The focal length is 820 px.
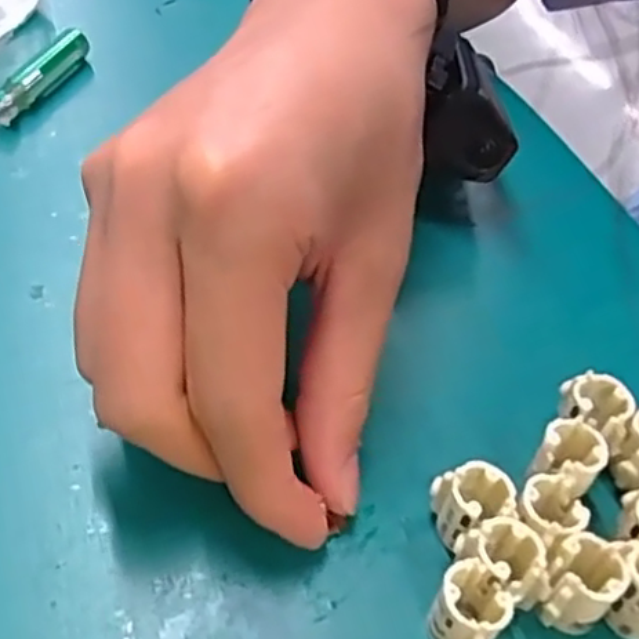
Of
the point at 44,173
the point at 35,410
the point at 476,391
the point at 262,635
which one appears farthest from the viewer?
the point at 44,173

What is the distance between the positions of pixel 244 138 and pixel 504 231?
147mm

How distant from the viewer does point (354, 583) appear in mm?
215

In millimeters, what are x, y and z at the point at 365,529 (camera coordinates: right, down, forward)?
(10, 52, 224)

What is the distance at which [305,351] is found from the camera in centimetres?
20.4

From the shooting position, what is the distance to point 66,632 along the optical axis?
0.20 meters

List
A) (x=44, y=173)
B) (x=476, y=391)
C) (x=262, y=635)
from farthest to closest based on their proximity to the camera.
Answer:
(x=44, y=173) → (x=476, y=391) → (x=262, y=635)

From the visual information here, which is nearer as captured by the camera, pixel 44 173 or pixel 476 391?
pixel 476 391

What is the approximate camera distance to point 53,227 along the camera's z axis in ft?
0.90

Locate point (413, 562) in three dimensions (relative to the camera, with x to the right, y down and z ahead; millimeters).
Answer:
(21, 58, 221)

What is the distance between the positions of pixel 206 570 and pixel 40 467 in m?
0.05

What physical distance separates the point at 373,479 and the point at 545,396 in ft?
0.20

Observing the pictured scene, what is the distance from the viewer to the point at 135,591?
205 millimetres

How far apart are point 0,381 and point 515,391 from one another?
151mm

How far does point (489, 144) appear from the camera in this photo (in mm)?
273

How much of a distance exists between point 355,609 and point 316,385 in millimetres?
52

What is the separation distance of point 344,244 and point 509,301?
0.326 ft

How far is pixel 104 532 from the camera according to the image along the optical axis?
0.21 meters

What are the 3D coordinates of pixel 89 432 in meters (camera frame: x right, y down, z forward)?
(-0.064, 0.031, 0.227)

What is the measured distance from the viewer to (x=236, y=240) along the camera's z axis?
0.17 meters

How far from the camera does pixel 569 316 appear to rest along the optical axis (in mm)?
280
